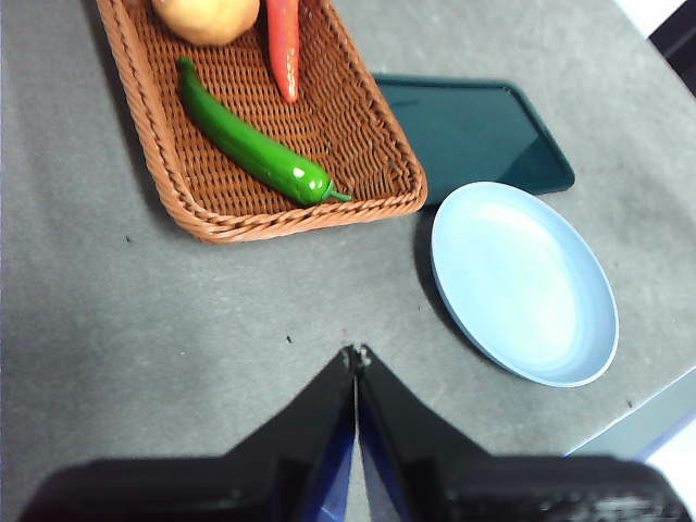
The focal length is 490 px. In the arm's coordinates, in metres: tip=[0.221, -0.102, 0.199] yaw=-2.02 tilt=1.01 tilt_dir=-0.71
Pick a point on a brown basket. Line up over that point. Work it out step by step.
Brown basket: at (162, 162)
Where the gripper would land: (226, 486)
Offset right in the image ~ -0.073 m
Offset up in the image ~ 0.157 m
Image right, in the arm's axes = (cos(yaw), sin(yaw)) = (cos(-2.02), sin(-2.02)) = (-0.434, -0.901)
Image up, in the arm's axes = (-sin(yaw), cos(yaw)) = (0.901, -0.434)
Move = offset right * image right + offset up * image up = -0.073 * (-0.434, -0.901) + 0.157 * (0.901, -0.434) = (0.173, -0.002) m
New position = tip + move = (0.221, -0.102) + (0.173, -0.002) = (0.394, -0.104) m
Length of the move = sqrt(0.173**2 + (-0.002)**2) = 0.173 m
Lined up already (within 0.02 m)? 0.173 >= 0.02, so no
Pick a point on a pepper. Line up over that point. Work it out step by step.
Pepper: at (252, 141)
Where the gripper would land: (226, 486)
Offset right in the image ~ -0.023 m (measured in the arm's xy plane; from this camera angle, the point appears right of the landing spot)
Offset up in the image ~ 0.214 m
Image right, in the arm's axes = (cos(yaw), sin(yaw)) = (cos(-2.02), sin(-2.02)) = (-0.434, -0.901)
Image up, in the arm's axes = (-sin(yaw), cos(yaw)) = (0.901, -0.434)
Move = offset right * image right + offset up * image up = -0.023 * (-0.434, -0.901) + 0.214 * (0.901, -0.434) = (0.203, -0.072) m
New position = tip + move = (0.221, -0.102) + (0.203, -0.072) = (0.424, -0.174) m
Length of the move = sqrt(0.203**2 + (-0.072)**2) = 0.215 m
Lined up already (within 0.02 m)? 0.215 >= 0.02, so no
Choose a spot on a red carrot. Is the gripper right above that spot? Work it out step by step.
Red carrot: at (283, 45)
Where the gripper would land: (226, 486)
Offset right in the image ~ -0.013 m (measured in the arm's xy plane; from this camera angle, the point appears right of the landing spot)
Offset up in the image ~ 0.326 m
Image right, in the arm's axes = (cos(yaw), sin(yaw)) = (cos(-2.02), sin(-2.02)) = (-0.434, -0.901)
Image up, in the arm's axes = (-sin(yaw), cos(yaw)) = (0.901, -0.434)
Move = offset right * image right + offset up * image up = -0.013 * (-0.434, -0.901) + 0.326 * (0.901, -0.434) = (0.299, -0.130) m
New position = tip + move = (0.221, -0.102) + (0.299, -0.130) = (0.520, -0.232) m
Length of the move = sqrt(0.299**2 + (-0.130)**2) = 0.326 m
Lined up (within 0.02 m)? 0.326 >= 0.02, so no
